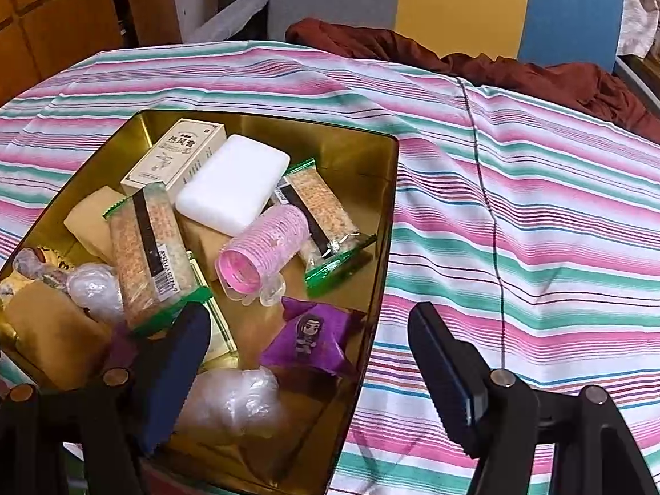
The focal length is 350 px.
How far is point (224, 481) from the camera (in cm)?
15.2
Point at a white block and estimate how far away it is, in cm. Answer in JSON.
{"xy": [232, 183], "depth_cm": 25.6}
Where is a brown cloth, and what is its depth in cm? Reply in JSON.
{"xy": [488, 64], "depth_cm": 46.7}
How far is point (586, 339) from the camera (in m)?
0.201
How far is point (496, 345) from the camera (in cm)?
20.8
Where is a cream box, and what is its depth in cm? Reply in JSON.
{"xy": [176, 155], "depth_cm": 28.5}
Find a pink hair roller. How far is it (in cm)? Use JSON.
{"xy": [258, 250], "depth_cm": 19.9}
